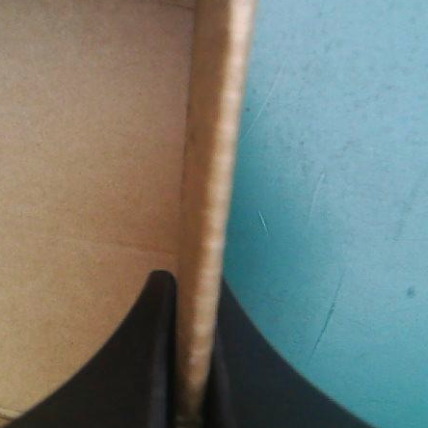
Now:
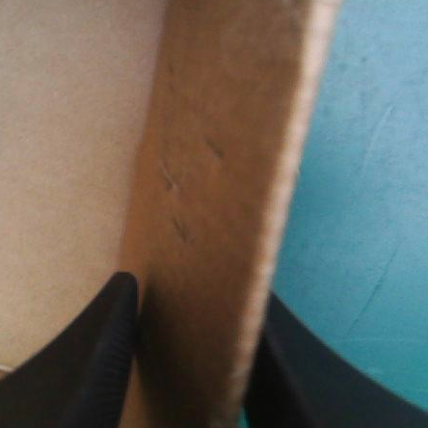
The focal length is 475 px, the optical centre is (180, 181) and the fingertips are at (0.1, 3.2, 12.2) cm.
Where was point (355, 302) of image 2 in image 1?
[316, 324]
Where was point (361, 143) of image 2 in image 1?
[306, 200]
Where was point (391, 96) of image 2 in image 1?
[323, 167]
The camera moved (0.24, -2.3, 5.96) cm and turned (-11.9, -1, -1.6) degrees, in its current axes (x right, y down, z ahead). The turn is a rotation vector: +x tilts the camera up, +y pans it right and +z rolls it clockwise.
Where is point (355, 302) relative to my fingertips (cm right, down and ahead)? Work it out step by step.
Match in image 1: (316, 324)
Lens distortion: small
Corrected for the turn = (316, 324) rotated by (11.9, 1, 1.6) degrees = (317, 225)
Parallax in y = 225 − 302 = -77 px
Pixels from centre = 225 − 181 = 44 px
Depth = (focal length × move down − pixels from centre × move ahead) / parallax = (475 × (-2.3) − 44 × 5.96) / (-77) = (-1092.5 − 262.24) / (-77) = -1354.74 / (-77) = 17.6 cm
Right of the camera = (x − centre x) × depth / focal length = (355 − 180) × 17.6 / 475 = 6.5 cm
Down from the camera = (y − centre y) × depth / focal length = (302 − 181) × 17.6 / 475 = 4.5 cm
From the fingertips = (right, down, depth) − fingertips = (6.5, 4.5, 17.6) − (0.1, 3.2, 12.2) = (6.4, 1.3, 5.4) cm
Between the fingers? no
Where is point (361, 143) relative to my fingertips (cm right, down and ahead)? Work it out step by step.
Match in image 1: (306, 200)
Lens distortion: small
Corrected for the turn = (306, 200) rotated by (11.9, 1, 1.6) degrees = (317, 104)
Parallax in x = 317 − 361 = -44 px
Pixels from centre = 317 − 180 = 137 px
Depth = (focal length × move right − pixels from centre × move ahead) / parallax = (475 × 0.24 − 137 × 5.96) / (-44) = (114 − 816.52) / (-44) = -702.52 / (-44) = 16.0 cm
Right of the camera = (x − centre x) × depth / focal length = (361 − 180) × 16.0 / 475 = 6.1 cm
Down from the camera = (y − centre y) × depth / focal length = (143 − 181) × 16.0 / 475 = -1.3 cm
From the fingertips = (right, down, depth) − fingertips = (6.1, -1.3, 16.0) − (0.1, 3.2, 12.2) = (6.0, -4.5, 3.8) cm
Between the fingers? no
